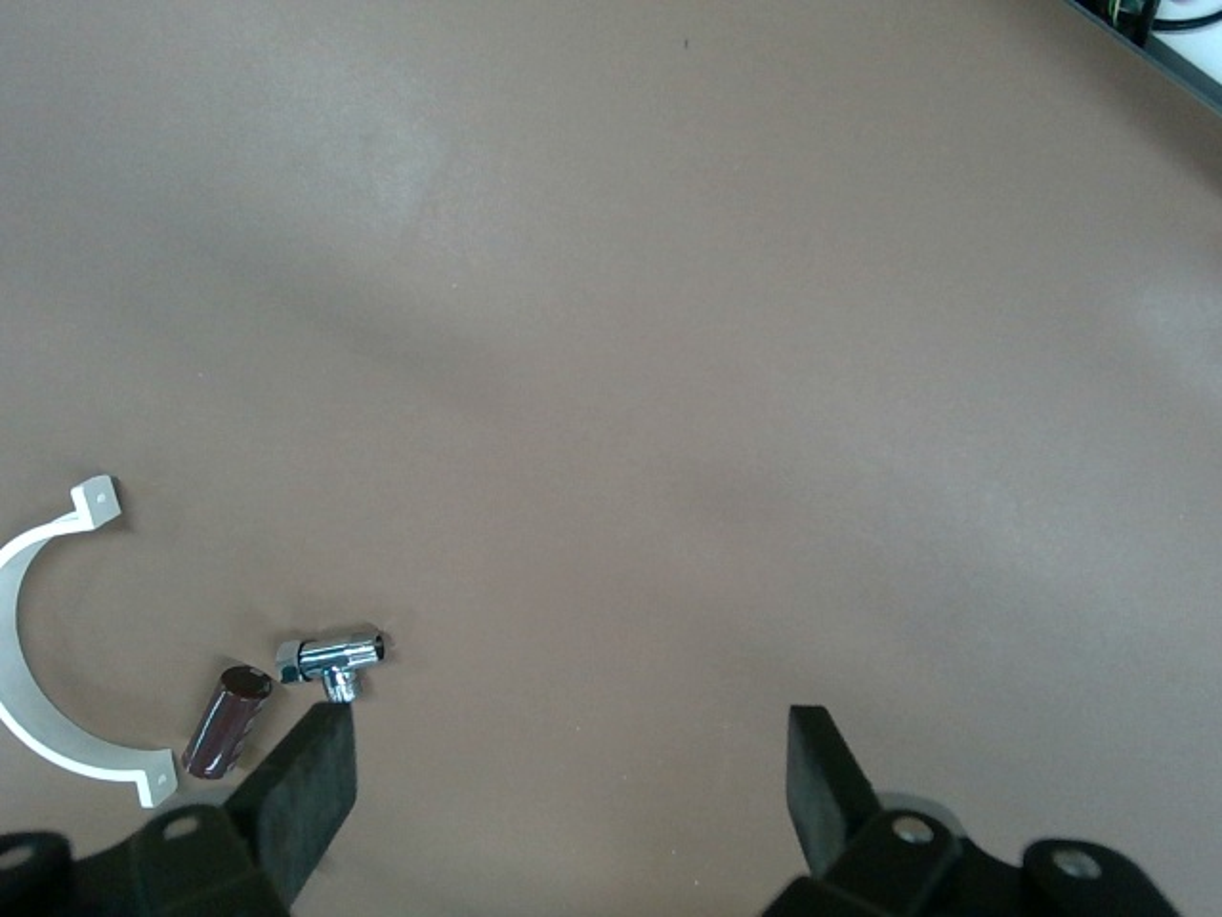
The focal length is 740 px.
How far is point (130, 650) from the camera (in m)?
0.45
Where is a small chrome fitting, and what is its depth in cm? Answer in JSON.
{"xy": [333, 660], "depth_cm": 42.3}
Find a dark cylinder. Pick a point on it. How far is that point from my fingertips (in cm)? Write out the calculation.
Where the fingertips would meet: pixel (570, 746), depth ≈ 16.4 cm
Dark cylinder: pixel (228, 721), depth ≈ 42.6 cm
Forward = object depth - fingertip depth = 42.6 - 16.4 = 26.2 cm
Right of the fingertips ≈ -21.5 cm
Down from the fingertips ≈ 8.5 cm
Straight-line distance = √(forward² + right² + down²) = √(26.2² + (-21.5)² + 8.5²) = 34.9 cm
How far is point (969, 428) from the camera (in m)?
0.41
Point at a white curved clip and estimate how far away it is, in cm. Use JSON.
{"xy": [18, 692], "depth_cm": 44.2}
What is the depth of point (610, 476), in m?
0.42
